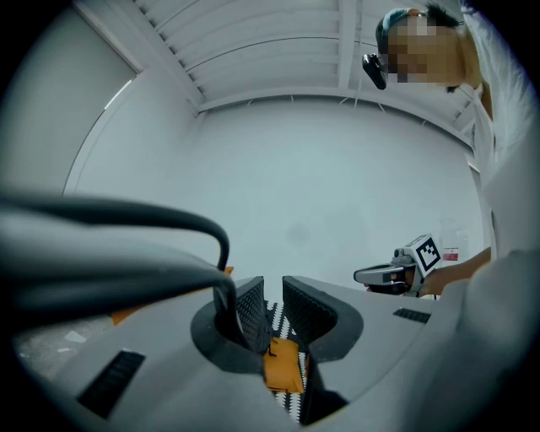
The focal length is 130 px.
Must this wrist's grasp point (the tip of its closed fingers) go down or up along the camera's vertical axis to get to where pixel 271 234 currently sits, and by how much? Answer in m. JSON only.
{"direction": "down", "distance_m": 0.085}

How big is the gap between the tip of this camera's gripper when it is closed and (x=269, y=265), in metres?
0.820

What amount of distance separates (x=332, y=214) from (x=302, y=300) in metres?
0.893

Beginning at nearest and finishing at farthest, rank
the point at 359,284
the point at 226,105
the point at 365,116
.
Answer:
the point at 359,284, the point at 365,116, the point at 226,105

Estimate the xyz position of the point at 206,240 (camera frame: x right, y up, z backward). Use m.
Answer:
(-0.537, -0.210, -0.998)

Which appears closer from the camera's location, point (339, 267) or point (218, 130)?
point (339, 267)

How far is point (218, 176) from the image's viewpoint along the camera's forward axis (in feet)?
3.687

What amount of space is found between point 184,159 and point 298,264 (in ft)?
5.354

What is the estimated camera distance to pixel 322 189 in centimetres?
91.5

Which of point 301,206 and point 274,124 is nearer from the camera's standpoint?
point 301,206

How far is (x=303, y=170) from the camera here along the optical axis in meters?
0.982

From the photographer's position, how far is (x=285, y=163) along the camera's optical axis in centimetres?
102.7

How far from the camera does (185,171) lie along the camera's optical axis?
122.7cm

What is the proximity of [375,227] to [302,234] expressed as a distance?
549mm

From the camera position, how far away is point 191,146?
1312mm

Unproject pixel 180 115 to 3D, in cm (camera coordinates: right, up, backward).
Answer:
(-111.9, 126.1, -115.6)

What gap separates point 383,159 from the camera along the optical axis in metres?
0.855

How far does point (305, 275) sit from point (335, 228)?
38.6cm

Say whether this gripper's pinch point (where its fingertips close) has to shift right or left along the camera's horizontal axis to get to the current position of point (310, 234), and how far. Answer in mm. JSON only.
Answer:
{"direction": "right", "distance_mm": 272}

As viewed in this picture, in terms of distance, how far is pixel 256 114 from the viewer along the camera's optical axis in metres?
1.253

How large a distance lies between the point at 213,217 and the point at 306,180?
0.826m

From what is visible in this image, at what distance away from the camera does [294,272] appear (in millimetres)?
822

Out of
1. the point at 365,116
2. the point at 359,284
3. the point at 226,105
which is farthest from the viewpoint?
the point at 226,105

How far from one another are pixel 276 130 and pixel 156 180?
1361 millimetres

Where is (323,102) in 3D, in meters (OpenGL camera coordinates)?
(0.621, 1.310, -1.124)

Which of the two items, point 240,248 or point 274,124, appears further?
point 274,124

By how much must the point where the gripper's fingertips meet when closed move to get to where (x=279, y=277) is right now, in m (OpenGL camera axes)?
(0.060, -0.381, -0.727)
